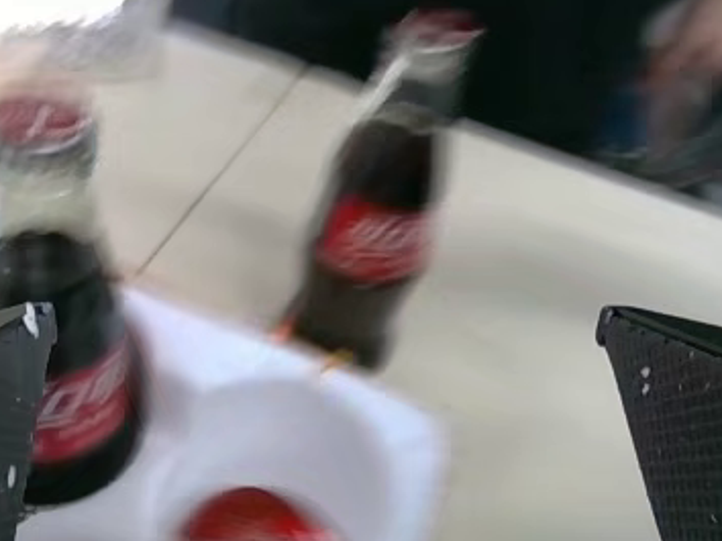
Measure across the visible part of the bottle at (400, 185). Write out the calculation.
Actual size ≈ 4.5 cm
Edge pixels: (332, 164), (439, 198)
Apparent size = √((439 - 332)² + (198 - 164)²) = 112 px
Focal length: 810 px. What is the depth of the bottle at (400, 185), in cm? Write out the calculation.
Distance from the camera = focal length · actual size / apparent size = 810 · 4.5 / 112 = 32.5 cm
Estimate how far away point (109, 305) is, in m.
0.22
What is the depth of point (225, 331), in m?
0.26
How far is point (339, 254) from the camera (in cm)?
32.7
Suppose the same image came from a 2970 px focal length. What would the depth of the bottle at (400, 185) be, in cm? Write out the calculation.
Distance from the camera = focal length · actual size / apparent size = 2970 · 4.5 / 112 = 119.3 cm
